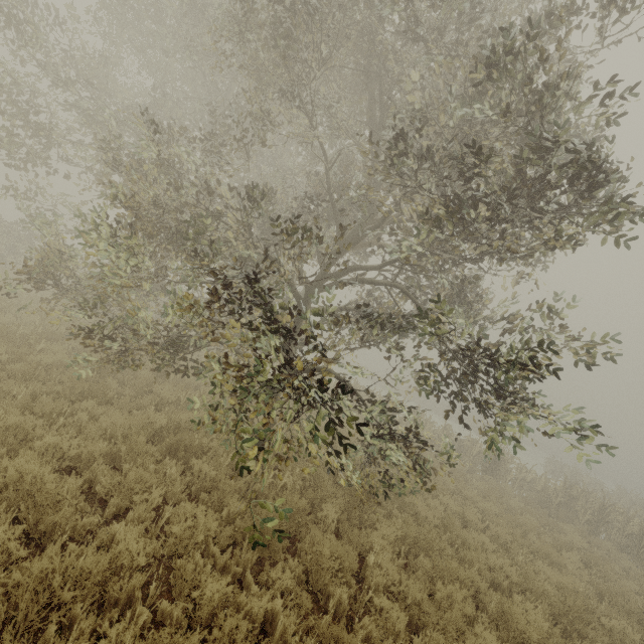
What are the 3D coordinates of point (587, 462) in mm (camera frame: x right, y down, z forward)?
(3064, 1622, 3721)

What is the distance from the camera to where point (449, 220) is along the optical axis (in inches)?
175

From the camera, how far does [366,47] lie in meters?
7.05

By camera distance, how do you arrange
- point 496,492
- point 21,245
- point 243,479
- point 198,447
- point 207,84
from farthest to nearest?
point 21,245
point 496,492
point 207,84
point 198,447
point 243,479

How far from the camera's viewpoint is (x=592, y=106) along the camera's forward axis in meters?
3.82

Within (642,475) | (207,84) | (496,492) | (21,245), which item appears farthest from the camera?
(642,475)

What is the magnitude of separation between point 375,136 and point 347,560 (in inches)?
349

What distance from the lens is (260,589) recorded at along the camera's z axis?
4.39m

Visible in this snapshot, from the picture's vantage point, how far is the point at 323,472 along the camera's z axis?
23.4ft

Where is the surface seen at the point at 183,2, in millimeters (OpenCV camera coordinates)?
(-3572, -8248, 8312)

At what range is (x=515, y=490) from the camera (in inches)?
635

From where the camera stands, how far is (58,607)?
3207mm

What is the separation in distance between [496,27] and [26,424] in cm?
1014

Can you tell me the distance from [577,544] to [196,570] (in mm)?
12522

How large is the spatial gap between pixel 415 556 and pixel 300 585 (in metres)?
3.08

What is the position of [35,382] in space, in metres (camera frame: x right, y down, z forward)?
(-5.68, 1.21, 6.39)

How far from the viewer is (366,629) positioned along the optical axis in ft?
13.8

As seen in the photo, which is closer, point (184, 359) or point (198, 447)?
point (198, 447)

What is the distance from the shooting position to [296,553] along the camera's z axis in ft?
17.6

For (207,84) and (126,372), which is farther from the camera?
(207,84)

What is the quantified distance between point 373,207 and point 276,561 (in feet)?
24.6

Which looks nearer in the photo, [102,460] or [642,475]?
[102,460]
